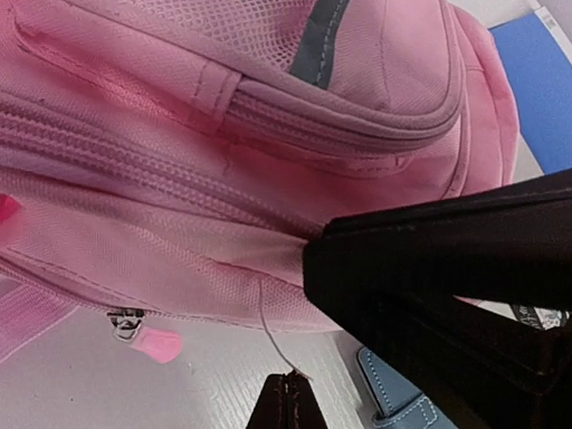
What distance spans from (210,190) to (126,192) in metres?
0.02

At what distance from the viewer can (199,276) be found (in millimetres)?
93

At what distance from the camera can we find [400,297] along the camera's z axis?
7.4 centimetres

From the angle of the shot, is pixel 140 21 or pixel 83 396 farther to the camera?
pixel 83 396

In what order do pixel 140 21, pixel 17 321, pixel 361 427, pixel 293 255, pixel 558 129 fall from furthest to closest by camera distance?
pixel 558 129 > pixel 361 427 > pixel 17 321 > pixel 293 255 > pixel 140 21

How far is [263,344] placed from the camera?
185mm

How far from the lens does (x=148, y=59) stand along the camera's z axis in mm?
67

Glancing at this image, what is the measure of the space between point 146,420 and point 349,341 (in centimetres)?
11.4

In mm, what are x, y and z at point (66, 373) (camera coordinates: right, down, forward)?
(-104, 77, 150)

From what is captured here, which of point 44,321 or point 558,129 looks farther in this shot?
point 558,129

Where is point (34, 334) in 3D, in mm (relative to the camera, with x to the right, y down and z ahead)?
(-120, 59, 149)

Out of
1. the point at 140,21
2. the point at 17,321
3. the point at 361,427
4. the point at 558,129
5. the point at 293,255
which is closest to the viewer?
the point at 140,21

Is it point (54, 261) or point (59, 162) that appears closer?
point (59, 162)

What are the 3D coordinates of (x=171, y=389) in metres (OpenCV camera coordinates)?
(-0.055, 0.084, 0.165)

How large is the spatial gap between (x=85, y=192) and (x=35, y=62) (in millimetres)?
31

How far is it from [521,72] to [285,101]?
369mm

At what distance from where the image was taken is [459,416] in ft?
0.21

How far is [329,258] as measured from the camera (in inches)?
3.01

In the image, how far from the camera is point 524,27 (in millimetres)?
352

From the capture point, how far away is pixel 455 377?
6.6 cm

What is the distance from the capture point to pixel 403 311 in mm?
76

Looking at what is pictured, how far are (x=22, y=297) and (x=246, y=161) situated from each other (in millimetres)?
146
